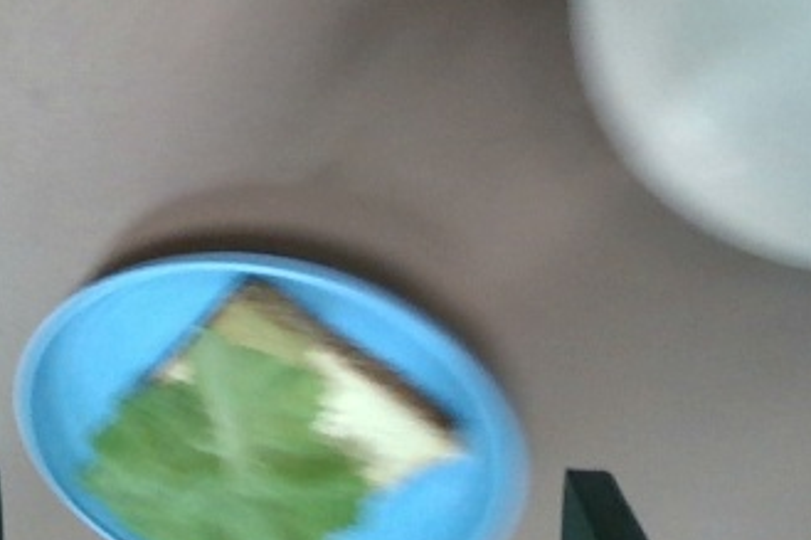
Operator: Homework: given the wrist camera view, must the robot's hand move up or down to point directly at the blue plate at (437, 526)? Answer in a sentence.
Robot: In my own camera frame, to point at the blue plate I have to go down.
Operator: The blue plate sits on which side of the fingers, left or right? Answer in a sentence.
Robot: Aligning the TCP with the blue plate requires a shift to the right.
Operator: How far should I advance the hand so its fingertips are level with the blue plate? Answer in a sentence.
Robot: The gripper's remaining advance to be level with the blue plate is 0.226 meters.
